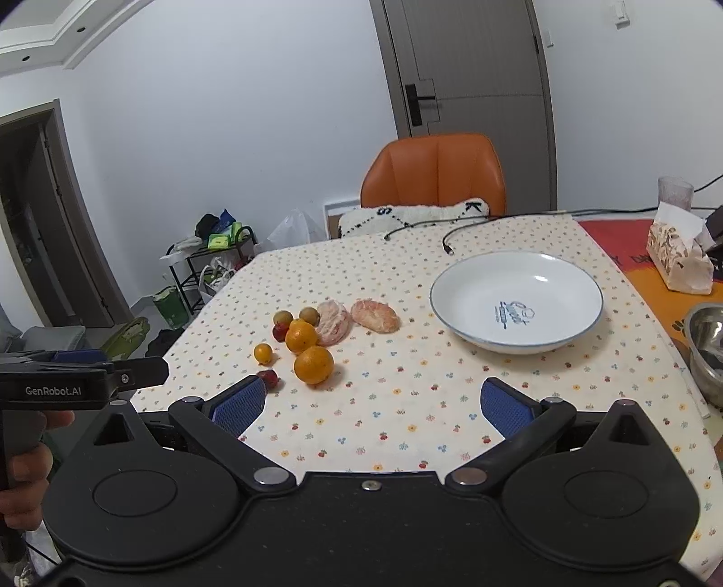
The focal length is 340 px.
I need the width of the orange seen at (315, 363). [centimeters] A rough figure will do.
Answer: Maybe 4 cm.
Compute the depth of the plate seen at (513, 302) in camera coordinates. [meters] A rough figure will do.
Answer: Roughly 0.40 m from the viewpoint.
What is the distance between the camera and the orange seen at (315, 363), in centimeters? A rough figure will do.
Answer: About 34 cm from the camera.
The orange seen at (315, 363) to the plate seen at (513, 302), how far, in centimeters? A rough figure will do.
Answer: 25 cm
